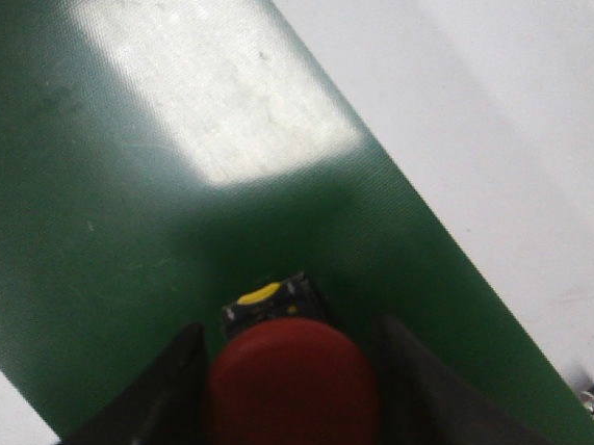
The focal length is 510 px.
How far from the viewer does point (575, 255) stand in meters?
0.260

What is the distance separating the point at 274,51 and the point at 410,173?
0.105m

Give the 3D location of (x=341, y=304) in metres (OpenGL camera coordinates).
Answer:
(0.016, -0.028, -0.179)

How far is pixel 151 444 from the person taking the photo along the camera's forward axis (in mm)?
71

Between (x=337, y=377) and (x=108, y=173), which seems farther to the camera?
(x=108, y=173)

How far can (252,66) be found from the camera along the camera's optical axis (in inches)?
6.85

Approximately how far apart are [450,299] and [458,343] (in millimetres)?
16

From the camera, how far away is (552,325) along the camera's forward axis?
26.0 cm

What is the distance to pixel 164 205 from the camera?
17.3 centimetres

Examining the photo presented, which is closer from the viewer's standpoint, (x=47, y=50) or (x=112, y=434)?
(x=112, y=434)

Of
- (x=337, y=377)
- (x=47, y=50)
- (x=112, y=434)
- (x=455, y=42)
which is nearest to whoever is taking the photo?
(x=112, y=434)

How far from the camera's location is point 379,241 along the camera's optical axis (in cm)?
17.8

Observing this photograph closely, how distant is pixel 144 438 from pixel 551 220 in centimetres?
24.1

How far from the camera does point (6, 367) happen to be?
0.170 metres

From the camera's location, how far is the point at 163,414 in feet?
0.256

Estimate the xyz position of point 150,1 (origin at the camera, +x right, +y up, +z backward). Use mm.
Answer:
(-49, 74, -171)

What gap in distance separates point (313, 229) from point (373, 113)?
3.78 inches

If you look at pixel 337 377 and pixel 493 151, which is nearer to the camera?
pixel 337 377

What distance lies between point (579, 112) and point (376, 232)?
15.0cm

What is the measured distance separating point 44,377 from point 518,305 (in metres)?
0.213

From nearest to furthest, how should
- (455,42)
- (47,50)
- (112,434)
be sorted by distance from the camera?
(112,434) < (47,50) < (455,42)

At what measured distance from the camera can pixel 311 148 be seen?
0.176m

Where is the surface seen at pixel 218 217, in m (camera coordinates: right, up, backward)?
(-0.027, 0.002, -0.174)
